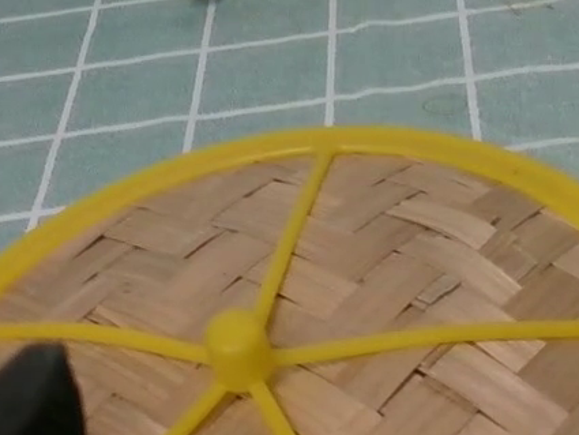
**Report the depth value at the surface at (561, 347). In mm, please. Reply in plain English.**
Judging by eye, the surface at (561, 347) is 272 mm from the camera.

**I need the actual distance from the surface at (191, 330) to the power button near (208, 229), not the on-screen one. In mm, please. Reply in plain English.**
This photo doesn't show any power button.

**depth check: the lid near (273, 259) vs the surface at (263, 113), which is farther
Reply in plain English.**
Comparing the surface at (263, 113) and the lid near (273, 259), the more distant object is the surface at (263, 113).

